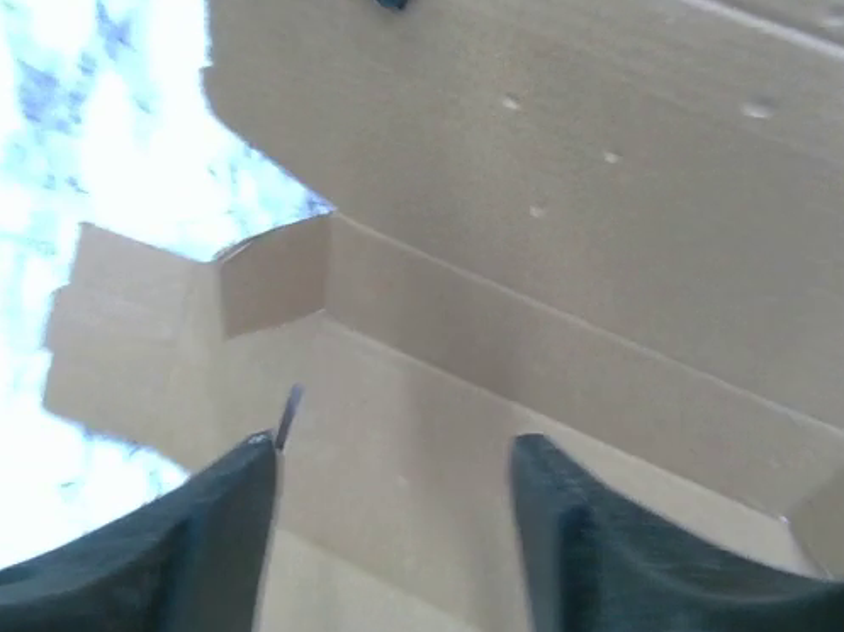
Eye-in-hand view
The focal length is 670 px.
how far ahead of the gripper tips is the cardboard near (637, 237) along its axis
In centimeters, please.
5.2 centimeters
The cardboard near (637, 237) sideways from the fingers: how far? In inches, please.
right by 2.5 inches
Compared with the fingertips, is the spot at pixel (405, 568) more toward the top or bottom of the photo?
bottom
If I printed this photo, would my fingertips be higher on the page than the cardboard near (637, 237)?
no
